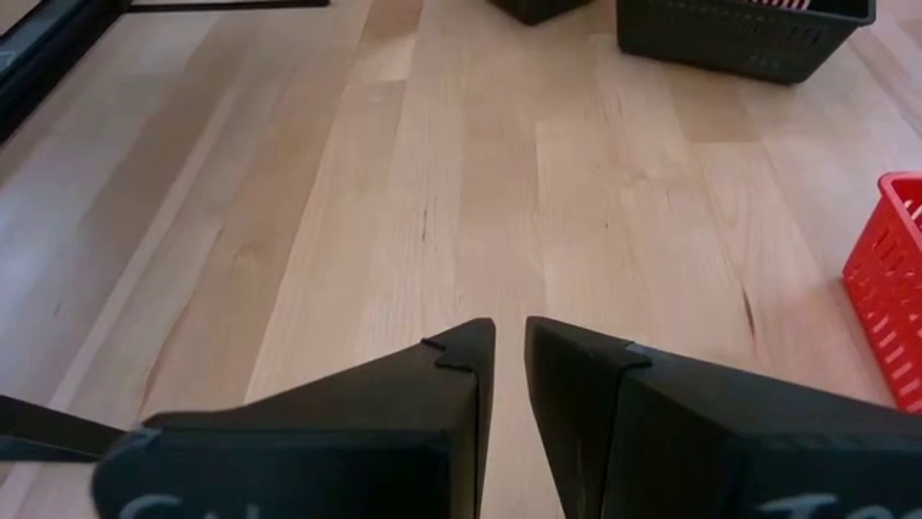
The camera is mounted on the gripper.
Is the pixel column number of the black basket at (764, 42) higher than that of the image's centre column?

yes

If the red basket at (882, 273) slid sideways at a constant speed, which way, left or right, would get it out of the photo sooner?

right

